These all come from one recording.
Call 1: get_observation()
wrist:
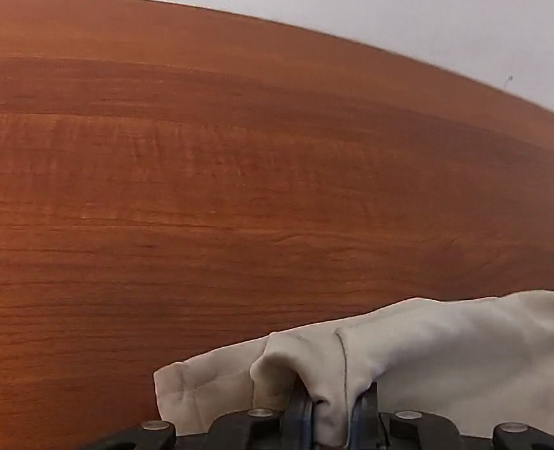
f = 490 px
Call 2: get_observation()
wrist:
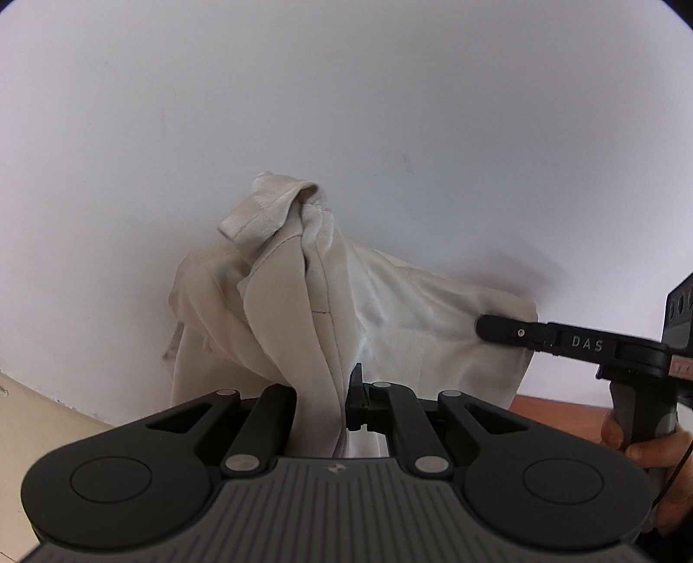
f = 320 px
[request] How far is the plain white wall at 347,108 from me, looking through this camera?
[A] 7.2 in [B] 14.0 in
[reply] [A]
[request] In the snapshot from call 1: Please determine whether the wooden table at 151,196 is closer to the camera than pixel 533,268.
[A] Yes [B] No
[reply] [A]
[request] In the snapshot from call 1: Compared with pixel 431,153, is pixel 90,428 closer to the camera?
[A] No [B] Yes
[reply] [B]
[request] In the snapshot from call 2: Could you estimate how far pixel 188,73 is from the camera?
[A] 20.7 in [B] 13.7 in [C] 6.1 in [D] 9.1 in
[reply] [C]
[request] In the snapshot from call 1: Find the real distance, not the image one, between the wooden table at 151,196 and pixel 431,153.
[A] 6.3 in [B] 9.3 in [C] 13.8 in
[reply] [B]
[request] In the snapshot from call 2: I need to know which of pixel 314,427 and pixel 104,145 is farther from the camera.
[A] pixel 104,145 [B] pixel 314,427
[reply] [A]
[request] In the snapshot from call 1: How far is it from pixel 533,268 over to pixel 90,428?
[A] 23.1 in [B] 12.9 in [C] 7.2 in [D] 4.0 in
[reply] [B]
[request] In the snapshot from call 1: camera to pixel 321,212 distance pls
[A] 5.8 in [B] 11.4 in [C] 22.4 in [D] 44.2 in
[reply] [B]
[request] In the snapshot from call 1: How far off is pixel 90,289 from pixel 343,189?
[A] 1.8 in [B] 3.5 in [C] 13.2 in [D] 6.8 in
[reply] [D]
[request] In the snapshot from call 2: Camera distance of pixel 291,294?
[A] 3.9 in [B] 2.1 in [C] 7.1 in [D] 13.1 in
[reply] [A]
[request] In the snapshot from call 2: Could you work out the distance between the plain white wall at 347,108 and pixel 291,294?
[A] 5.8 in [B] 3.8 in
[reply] [A]
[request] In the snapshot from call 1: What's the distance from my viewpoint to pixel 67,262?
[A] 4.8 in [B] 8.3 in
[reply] [B]
